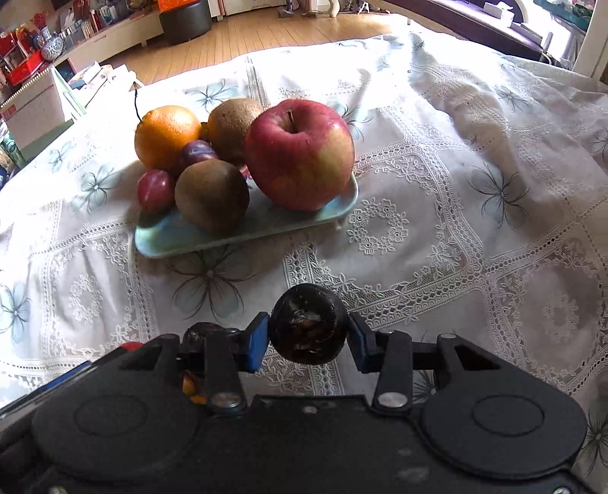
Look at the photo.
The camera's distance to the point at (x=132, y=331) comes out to 193 millimeters.
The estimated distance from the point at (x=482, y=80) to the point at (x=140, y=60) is 2260 millimeters.
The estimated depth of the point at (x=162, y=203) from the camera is 213 millimeters.
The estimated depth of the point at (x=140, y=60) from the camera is 1483 millimeters.
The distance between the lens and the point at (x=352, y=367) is 171 millimeters.
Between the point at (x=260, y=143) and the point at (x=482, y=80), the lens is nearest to the point at (x=260, y=143).
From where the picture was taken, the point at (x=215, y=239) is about 205 millimeters away.
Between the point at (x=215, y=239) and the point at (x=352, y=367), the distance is 134 millimeters.
